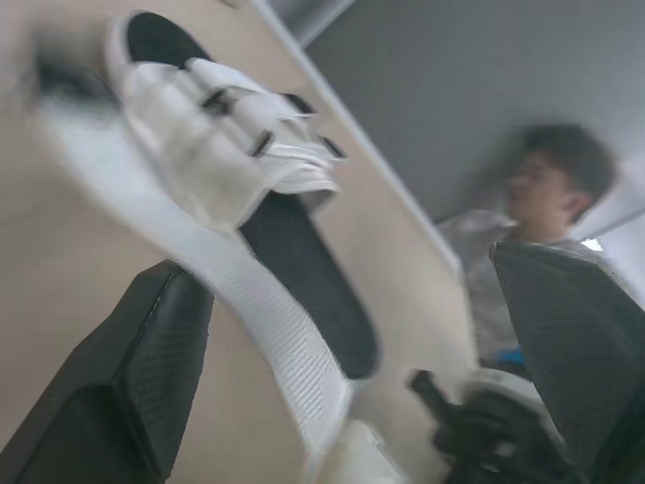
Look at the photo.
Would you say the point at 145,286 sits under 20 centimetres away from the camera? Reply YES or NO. YES
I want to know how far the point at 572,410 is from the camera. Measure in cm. The camera is 6.8 centimetres from the point at 572,410.
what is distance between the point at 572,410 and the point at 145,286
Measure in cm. 8.0 centimetres
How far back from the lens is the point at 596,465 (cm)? Roughly 6.3 centimetres.
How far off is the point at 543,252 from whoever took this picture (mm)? Approximately 84 millimetres.
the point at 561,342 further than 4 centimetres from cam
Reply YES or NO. YES
